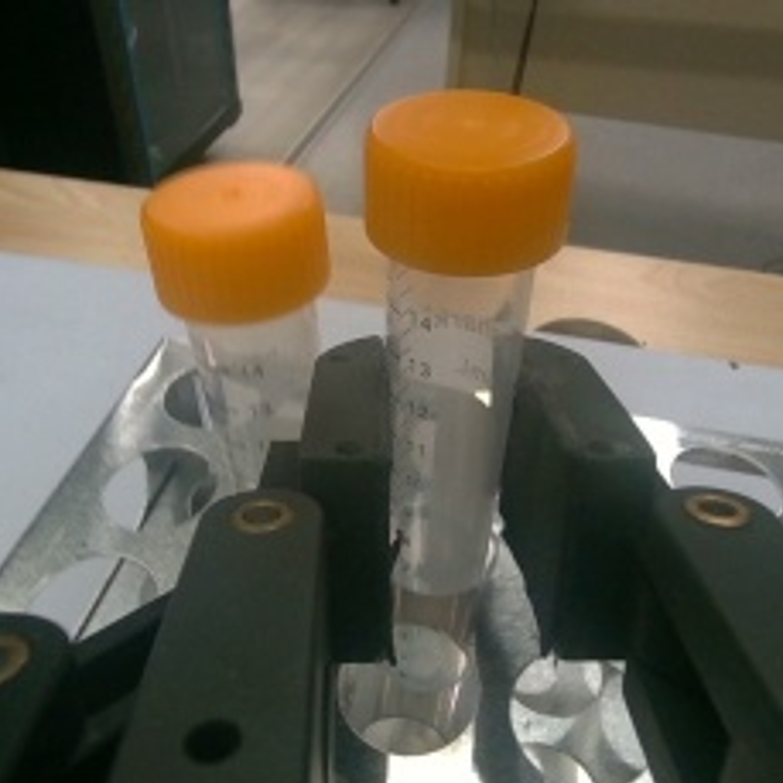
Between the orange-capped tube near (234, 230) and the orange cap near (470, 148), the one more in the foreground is the orange cap.
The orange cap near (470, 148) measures 0.7 inches across.
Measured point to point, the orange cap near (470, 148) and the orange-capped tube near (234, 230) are 1.3 inches apart.
